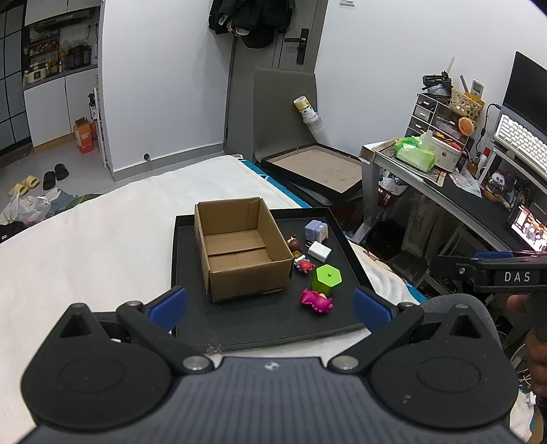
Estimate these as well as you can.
Assess if the spot at pixel (229, 292) is at a larger distance from the camera than the spot at pixel (281, 223). Nope
How much extra distance from the camera does the spot at pixel (103, 267) have compared with the spot at pixel (232, 400), in inches? No need to be exact. 18
Is the spot at pixel (435, 287) more remote from the camera than the spot at pixel (387, 130)? Nope
Find the distance between the spot at pixel (226, 136) and the camera. Give it in inches. No need to be exact. 77
what is distance between the spot at pixel (103, 267) and the spot at pixel (281, 223)
Give it in inches. No need to be exact. 19
what is distance between the spot at pixel (229, 292) and the spot at pixel (226, 136)
Give it in inches. No need to be exact. 70
Straight-line distance, the spot at pixel (232, 400) to the spot at pixel (435, 287), in inches? No need to be exact. 41
